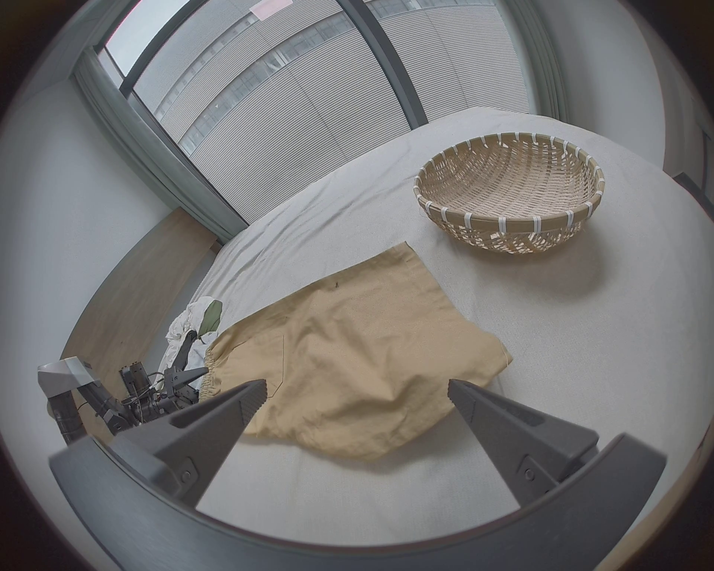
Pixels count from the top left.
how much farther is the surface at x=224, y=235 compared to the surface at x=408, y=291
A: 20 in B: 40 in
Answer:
B
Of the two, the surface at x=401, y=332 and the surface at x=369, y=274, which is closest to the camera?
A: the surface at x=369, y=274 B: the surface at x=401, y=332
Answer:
B
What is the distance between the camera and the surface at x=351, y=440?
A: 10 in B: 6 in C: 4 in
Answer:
B
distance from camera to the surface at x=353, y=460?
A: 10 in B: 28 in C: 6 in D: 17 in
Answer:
C
